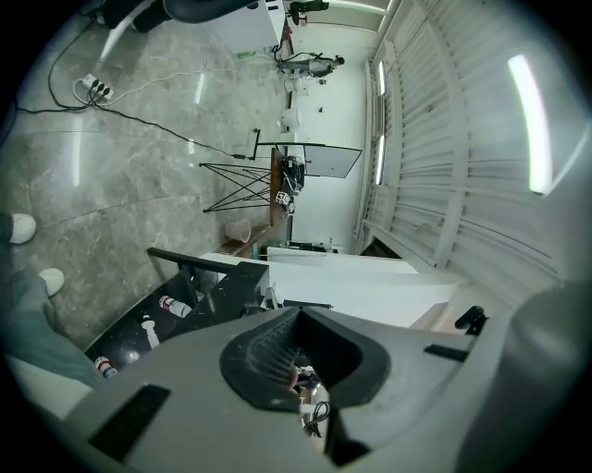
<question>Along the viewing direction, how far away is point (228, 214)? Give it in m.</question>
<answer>1.72 meters</answer>
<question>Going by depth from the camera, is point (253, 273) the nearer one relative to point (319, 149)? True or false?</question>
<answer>True</answer>
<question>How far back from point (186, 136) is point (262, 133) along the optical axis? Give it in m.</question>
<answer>1.51 meters</answer>
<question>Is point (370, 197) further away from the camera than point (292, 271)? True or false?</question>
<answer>True</answer>
